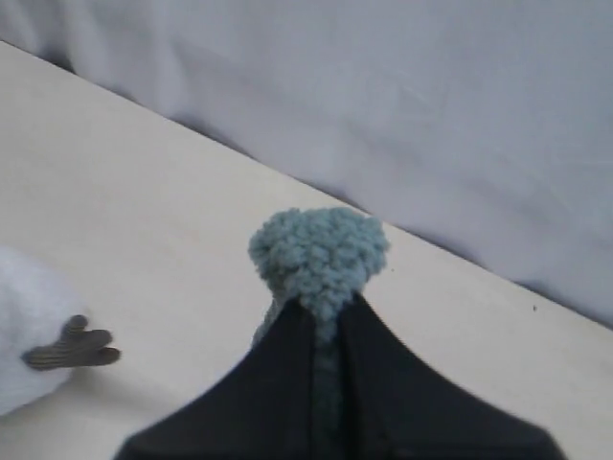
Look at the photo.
Input: Of pixel [65, 81] and pixel [361, 95], which one is farther from the camera?
Output: Pixel [65, 81]
Input: the camera and pixel [58, 313] less than 20 cm apart?
Output: No
Input: Tell me: pixel [462, 36] or pixel [220, 29], which is nearer the camera?
Output: Pixel [462, 36]
Input: Is pixel [508, 302] at a shallower depth than pixel [528, 79]?
Output: No
Input: Kindly provide the distance between pixel [220, 29] and pixel [65, 81]. No need to be exact.
Output: 26 cm
